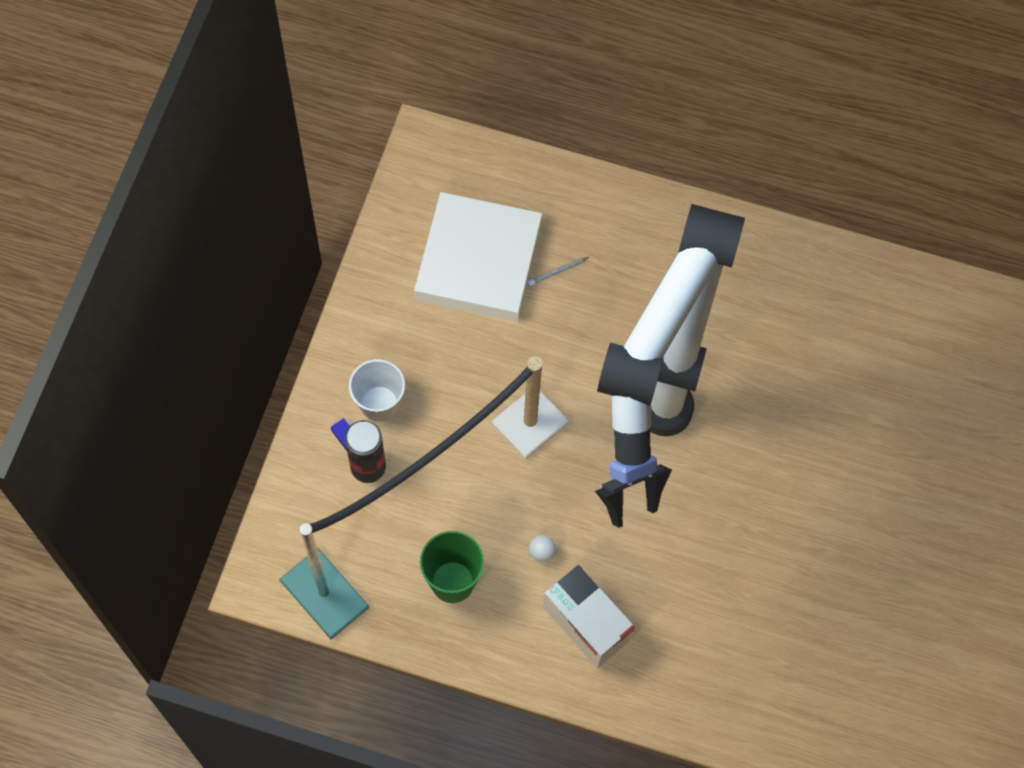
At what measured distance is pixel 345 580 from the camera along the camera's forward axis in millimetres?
2690

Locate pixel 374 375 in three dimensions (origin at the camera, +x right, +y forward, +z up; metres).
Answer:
(-0.205, 2.782, 0.013)

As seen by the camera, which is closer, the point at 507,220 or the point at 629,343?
the point at 629,343

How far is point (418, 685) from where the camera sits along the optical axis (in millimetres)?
3416

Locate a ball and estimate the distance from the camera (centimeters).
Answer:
(542, 548), 268.7 centimeters

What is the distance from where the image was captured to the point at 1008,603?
271.0 cm

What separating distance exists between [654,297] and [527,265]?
571 mm

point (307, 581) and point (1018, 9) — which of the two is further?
point (1018, 9)

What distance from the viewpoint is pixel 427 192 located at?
9.640ft

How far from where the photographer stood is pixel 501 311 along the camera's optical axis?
2835 mm

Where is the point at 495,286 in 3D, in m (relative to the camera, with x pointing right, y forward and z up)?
(-0.025, 2.839, 0.149)

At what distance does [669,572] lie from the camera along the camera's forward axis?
2.718 meters

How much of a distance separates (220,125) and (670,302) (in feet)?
2.724

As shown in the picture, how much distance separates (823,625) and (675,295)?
25.87 inches

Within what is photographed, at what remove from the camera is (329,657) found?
3.433 meters

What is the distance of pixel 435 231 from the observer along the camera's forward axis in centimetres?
287.1

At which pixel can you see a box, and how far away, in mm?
[478,257], 2857 mm

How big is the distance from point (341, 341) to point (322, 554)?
0.342 meters

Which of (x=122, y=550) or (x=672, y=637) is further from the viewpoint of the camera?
(x=122, y=550)
